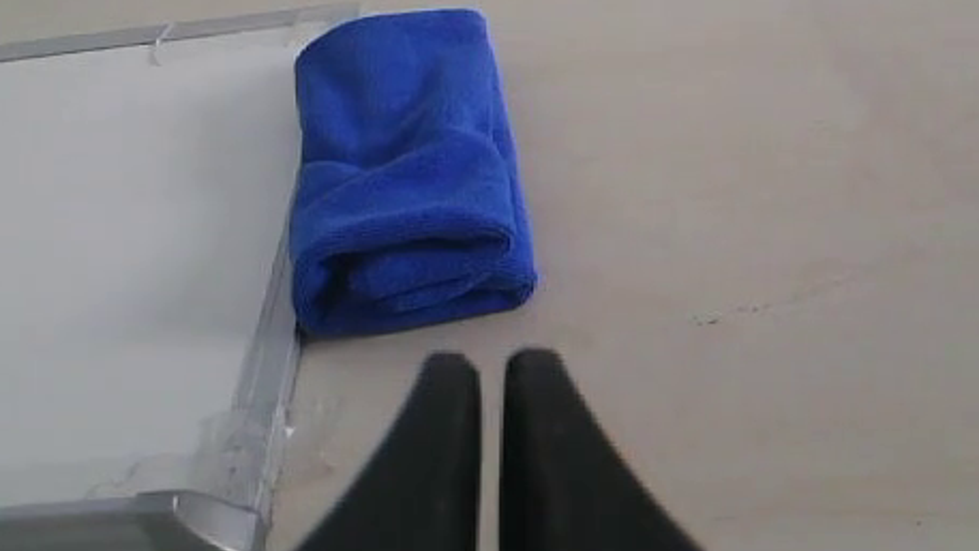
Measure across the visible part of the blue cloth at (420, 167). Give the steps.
Real span ≈ 8.1 cm
Endpoints: (298, 186), (514, 154)
Apparent span = √((514 - 298)² + (186 - 154)²) = 218 px
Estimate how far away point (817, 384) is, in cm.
31.2
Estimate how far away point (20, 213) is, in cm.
43.8
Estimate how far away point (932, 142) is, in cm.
38.7
